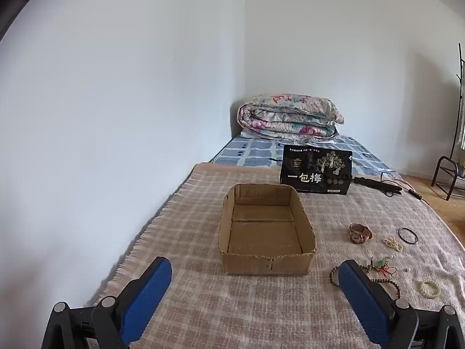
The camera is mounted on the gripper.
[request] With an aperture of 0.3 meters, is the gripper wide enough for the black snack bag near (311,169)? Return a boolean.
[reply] true
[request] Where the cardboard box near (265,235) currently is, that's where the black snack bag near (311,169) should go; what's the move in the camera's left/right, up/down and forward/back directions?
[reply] left 0.155 meters / down 0.179 meters / back 0.168 meters
